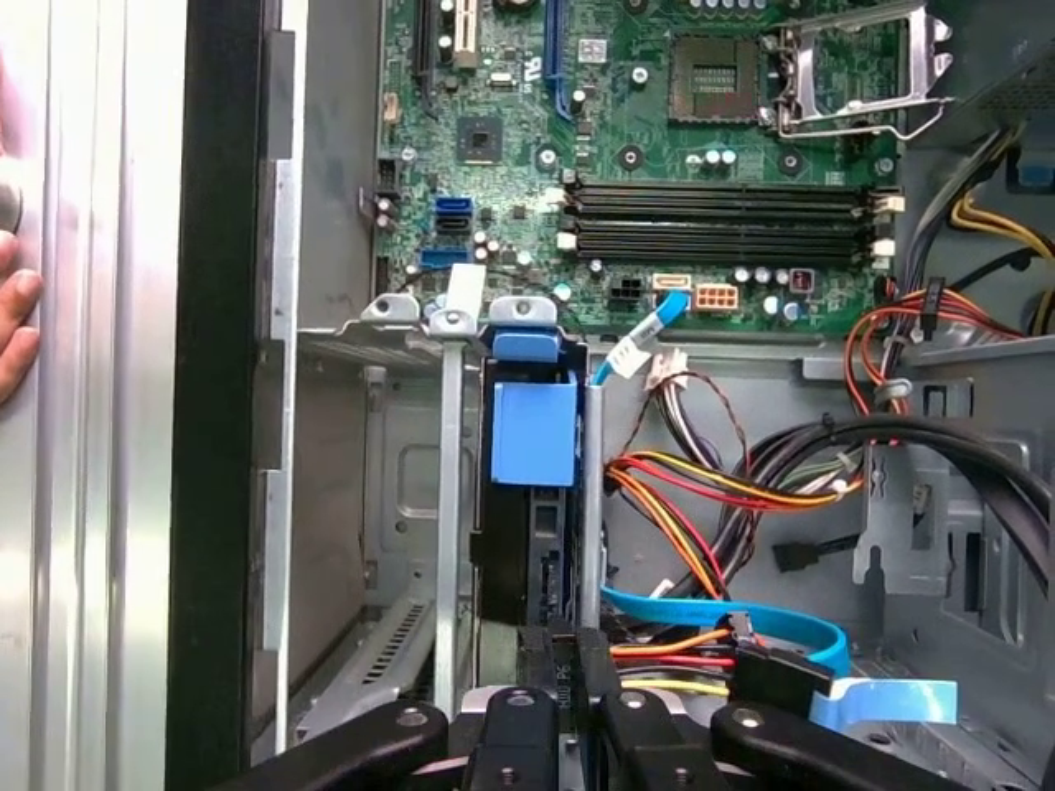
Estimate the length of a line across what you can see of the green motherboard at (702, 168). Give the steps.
Physical size ≈ 24.1 cm
Edge pixels: (379, 168), (895, 168)
Size in pixels = 895 - 379 = 516 px
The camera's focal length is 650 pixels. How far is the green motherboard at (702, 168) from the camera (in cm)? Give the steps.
Depth = focal length × physical size / size in pixels = 650 × 24.1 / 516 = 30.4 cm
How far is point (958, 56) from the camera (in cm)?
27.3
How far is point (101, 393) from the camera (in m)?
0.333
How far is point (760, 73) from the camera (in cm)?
30.5
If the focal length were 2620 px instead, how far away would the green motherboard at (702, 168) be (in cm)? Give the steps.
Depth = focal length × physical size / size in pixels = 2620 × 24.1 / 516 = 122.4 cm
